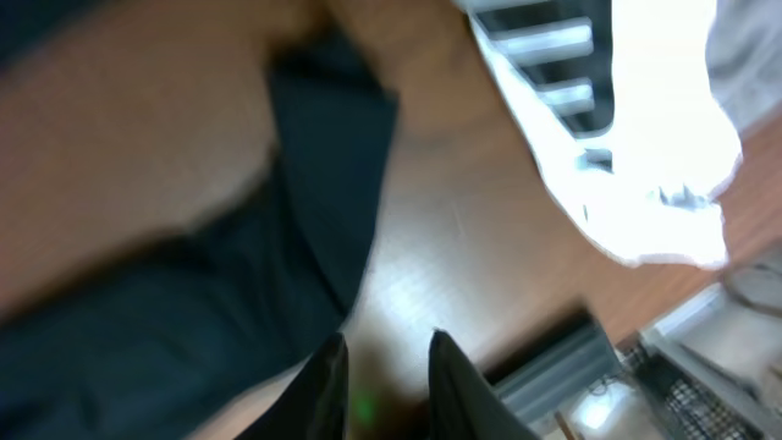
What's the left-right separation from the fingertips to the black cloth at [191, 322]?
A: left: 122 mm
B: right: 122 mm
A
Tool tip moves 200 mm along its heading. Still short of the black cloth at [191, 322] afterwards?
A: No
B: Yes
A
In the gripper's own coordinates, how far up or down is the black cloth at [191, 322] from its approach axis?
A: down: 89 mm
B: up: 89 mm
A
